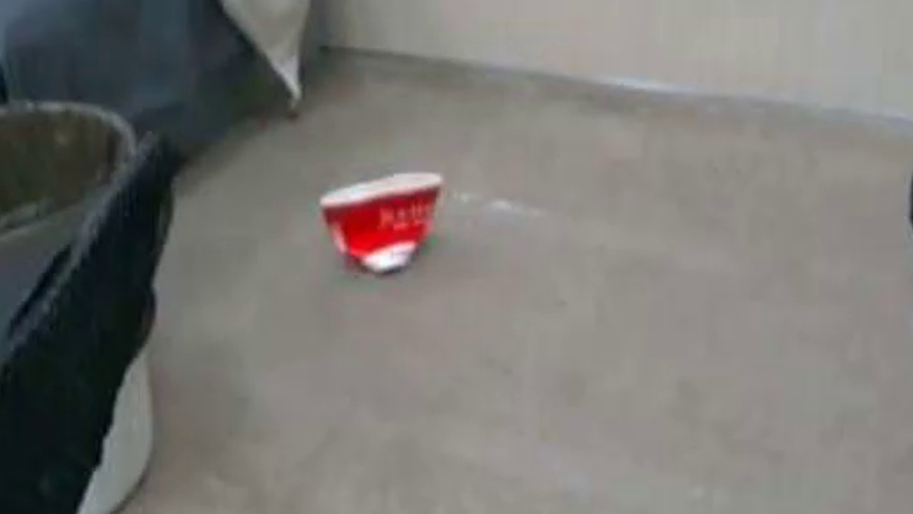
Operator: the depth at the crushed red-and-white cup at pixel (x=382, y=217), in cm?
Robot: Approximately 113.7 centimetres.
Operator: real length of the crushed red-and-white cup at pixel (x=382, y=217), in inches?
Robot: Approximately 5.2 inches.
